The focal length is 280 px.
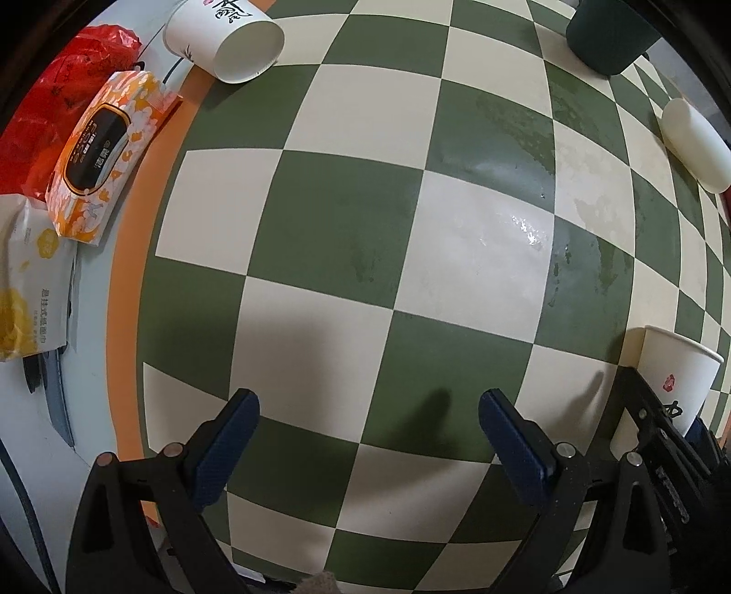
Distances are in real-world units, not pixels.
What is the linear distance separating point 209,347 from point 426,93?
20.4cm

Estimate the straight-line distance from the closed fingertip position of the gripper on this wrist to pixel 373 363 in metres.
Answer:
0.014

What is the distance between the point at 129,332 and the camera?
151 mm

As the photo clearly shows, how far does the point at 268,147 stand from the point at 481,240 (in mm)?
133

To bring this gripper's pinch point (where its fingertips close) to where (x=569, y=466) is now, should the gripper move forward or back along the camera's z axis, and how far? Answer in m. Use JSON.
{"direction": "back", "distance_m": 0.075}

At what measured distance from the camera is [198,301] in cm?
14.7

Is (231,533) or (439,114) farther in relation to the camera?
(231,533)

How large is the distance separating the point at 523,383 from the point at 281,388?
0.444 ft

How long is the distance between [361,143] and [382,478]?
0.192m

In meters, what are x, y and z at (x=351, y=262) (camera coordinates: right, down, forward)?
(-0.008, -0.023, 0.140)

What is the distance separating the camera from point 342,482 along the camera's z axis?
146 millimetres

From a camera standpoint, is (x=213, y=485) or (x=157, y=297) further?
(x=157, y=297)

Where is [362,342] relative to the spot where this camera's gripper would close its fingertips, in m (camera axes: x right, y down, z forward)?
(-0.002, -0.018, 0.011)

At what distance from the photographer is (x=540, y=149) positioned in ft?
0.425

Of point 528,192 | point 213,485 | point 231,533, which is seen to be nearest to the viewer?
point 213,485

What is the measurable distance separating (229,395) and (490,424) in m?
0.141

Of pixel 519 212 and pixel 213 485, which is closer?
pixel 213 485

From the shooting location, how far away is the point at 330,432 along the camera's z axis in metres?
0.145

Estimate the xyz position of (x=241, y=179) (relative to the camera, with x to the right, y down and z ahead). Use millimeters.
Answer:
(-74, -77, 142)

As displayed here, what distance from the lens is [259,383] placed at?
0.146 meters

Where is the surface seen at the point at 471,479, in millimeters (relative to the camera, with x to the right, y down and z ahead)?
(65, 104, 141)

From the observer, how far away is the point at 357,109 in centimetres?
13.6

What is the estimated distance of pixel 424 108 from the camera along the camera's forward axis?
0.134 meters

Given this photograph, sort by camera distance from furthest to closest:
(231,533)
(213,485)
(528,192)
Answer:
(231,533)
(528,192)
(213,485)

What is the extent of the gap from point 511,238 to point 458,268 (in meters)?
0.036

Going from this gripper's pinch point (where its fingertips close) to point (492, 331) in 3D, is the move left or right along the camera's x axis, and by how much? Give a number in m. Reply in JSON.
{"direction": "right", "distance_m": 0.066}

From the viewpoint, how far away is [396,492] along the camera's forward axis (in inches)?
5.68
